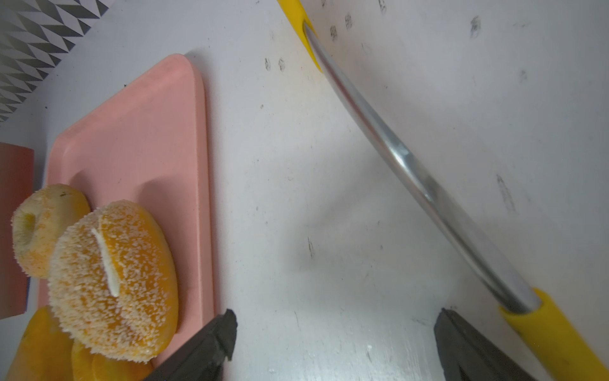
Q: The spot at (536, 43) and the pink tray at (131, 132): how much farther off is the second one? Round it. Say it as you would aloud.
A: five inches
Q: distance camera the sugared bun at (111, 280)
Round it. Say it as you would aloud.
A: five inches
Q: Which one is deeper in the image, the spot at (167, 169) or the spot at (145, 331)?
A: the spot at (167, 169)
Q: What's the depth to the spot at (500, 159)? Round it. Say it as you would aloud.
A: four inches
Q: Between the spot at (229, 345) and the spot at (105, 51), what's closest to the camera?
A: the spot at (229, 345)
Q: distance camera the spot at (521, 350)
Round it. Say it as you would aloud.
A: three inches
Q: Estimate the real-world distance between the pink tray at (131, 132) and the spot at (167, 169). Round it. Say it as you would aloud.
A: three inches
